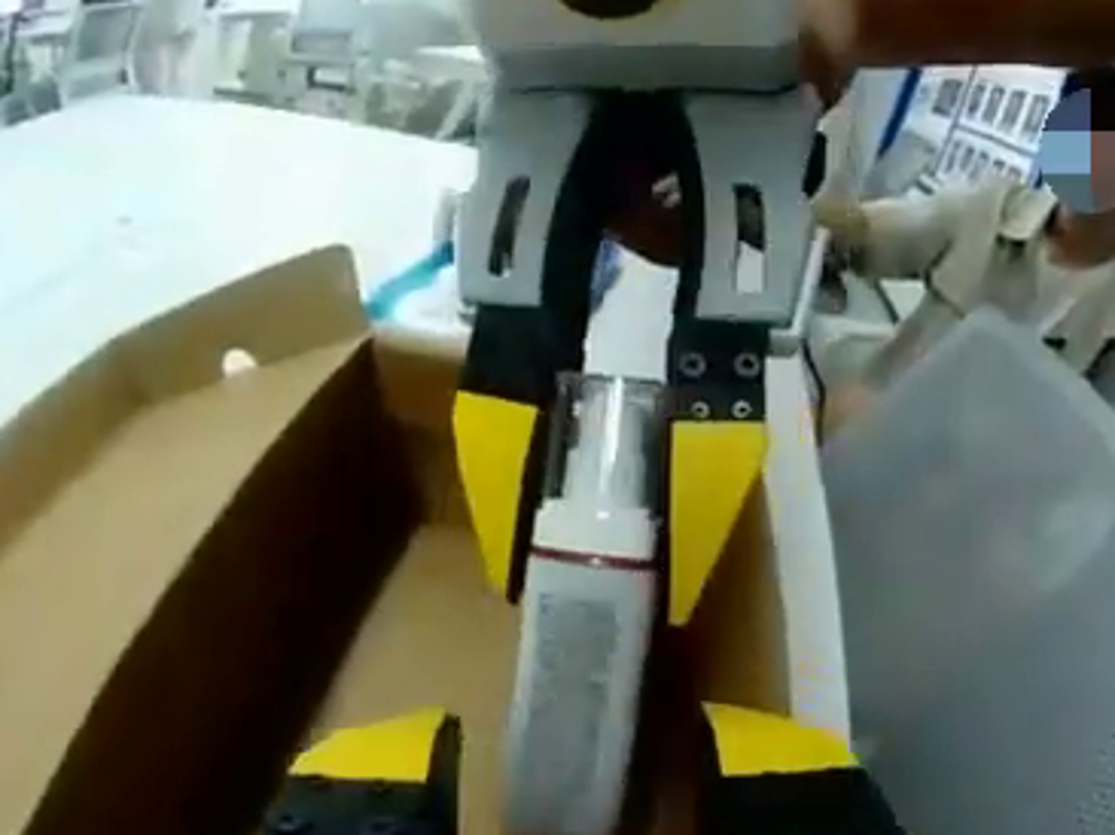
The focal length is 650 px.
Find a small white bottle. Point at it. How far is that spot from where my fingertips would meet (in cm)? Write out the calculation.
Where the fingertips would meet: at (565, 679), depth: about 12.4 cm
Small white bottle: at (592, 550), depth: about 13.4 cm
Forward = object depth - fingertip depth = 13.4 - 12.4 = 1.0 cm
Right of the fingertips: about 0.6 cm
Down from the fingertips: about -2.5 cm
Distance = sqrt(forward^2 + right^2 + down^2) = sqrt(1.0^2 + 0.6^2 + (-2.5)^2) = 2.8 cm
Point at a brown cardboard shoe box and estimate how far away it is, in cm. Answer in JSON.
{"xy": [193, 571], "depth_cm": 13.9}
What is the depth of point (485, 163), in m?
0.153
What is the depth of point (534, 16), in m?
0.117
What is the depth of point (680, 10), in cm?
11.0
